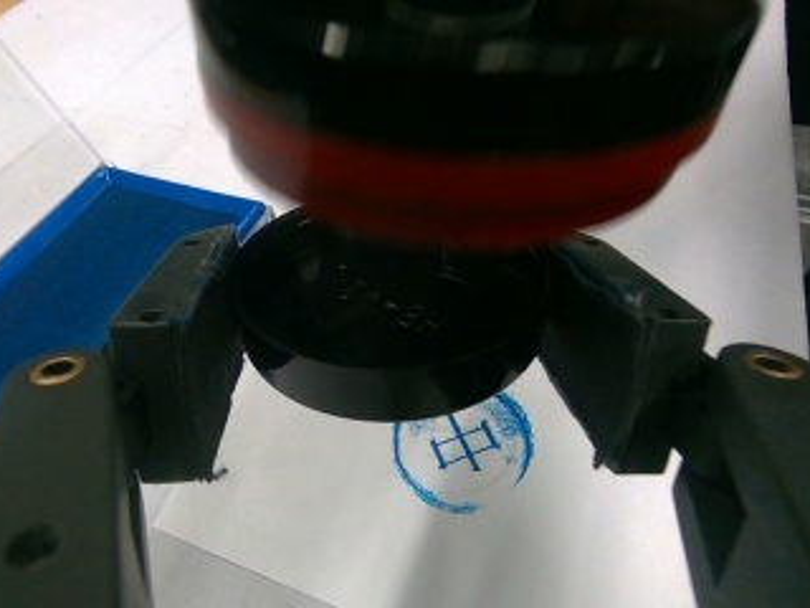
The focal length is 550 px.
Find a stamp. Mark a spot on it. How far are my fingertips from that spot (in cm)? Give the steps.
Where the fingertips would meet: pixel (381, 280), depth ~ 10.8 cm
Stamp: pixel (467, 449), depth ~ 16.1 cm
Forward = object depth - fingertip depth = 16.1 - 10.8 = 5.3 cm
Right of the fingertips ~ 2.7 cm
Down from the fingertips ~ 4.7 cm
Total distance = sqrt(forward**2 + right**2 + down**2) = sqrt(5.3**2 + 2.7**2 + 4.7**2) = 7.6 cm
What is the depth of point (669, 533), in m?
0.142
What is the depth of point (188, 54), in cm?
33.5
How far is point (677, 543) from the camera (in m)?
0.140
